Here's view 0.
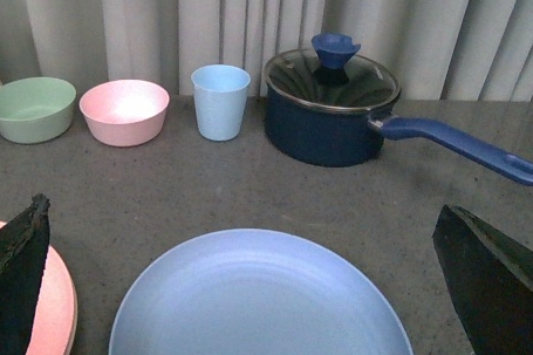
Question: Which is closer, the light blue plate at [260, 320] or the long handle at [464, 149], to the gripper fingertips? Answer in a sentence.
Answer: Measured against the light blue plate at [260, 320] and the long handle at [464, 149], the gripper tips sit closer to the light blue plate.

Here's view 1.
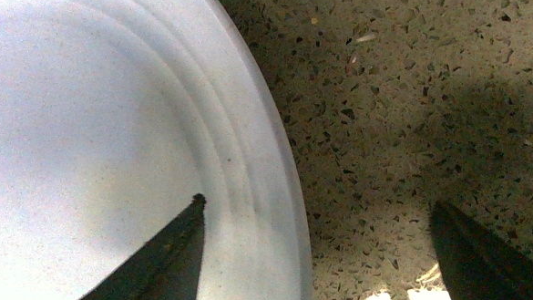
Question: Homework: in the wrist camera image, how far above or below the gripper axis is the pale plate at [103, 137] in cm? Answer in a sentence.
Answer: In the eye-in-hand camera, the up/down gap between the gripper's aim and the pale plate at [103, 137] is 1.0 cm up.

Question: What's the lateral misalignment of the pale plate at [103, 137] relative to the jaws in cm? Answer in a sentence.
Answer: For the fingers to line up with the pale plate at [103, 137], the hand should shift 6.7 cm to the left.

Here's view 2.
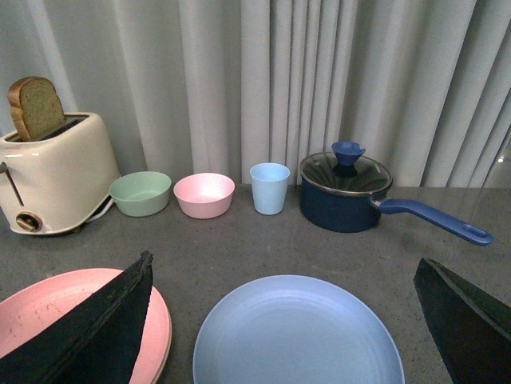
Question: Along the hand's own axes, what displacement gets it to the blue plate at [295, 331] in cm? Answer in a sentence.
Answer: The arm brings its fingertips to the blue plate at [295, 331] by translating the gripper 4.1 cm to the right, 27.0 cm down and 17.9 cm forward.

